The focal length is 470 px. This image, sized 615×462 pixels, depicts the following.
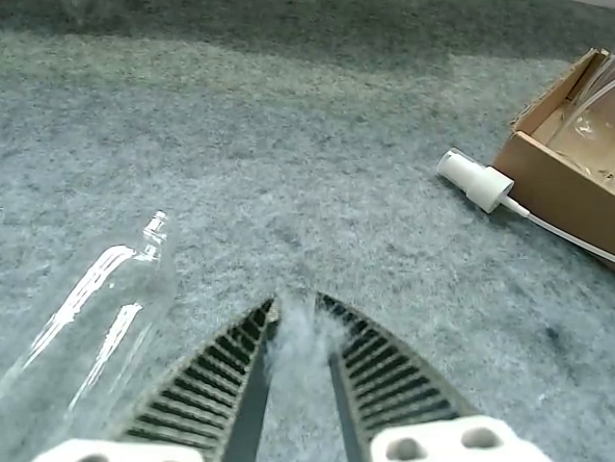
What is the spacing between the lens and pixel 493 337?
8.74 inches

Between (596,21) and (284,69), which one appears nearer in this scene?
(284,69)

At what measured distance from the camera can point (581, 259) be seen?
263 millimetres

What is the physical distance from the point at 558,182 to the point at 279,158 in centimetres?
15.4

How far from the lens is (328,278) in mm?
225

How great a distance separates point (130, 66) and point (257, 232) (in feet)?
0.485

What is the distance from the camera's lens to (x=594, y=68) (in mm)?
346

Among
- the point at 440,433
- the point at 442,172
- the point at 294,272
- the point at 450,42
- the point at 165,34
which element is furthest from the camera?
the point at 450,42

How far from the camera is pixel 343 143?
0.289 meters

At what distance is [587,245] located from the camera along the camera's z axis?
26.1 centimetres

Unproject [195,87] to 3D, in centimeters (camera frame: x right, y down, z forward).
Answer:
(-7.0, -8.9, 29.5)

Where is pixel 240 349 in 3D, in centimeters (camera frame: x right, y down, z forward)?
(-1.6, 2.7, 10.9)

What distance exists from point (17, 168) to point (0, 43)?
10.9 centimetres

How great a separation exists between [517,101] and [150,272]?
0.963 ft

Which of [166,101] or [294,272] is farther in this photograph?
[166,101]

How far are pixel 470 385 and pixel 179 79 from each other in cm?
24.0

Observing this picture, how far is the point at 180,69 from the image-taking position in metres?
0.303

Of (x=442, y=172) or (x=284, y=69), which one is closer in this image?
(x=442, y=172)

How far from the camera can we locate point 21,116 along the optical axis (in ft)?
0.832

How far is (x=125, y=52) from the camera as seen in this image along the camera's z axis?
0.995 feet

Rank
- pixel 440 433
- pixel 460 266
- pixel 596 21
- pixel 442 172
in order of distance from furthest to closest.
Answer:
1. pixel 596 21
2. pixel 442 172
3. pixel 460 266
4. pixel 440 433

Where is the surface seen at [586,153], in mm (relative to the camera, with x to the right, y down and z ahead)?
(192, -53, 324)
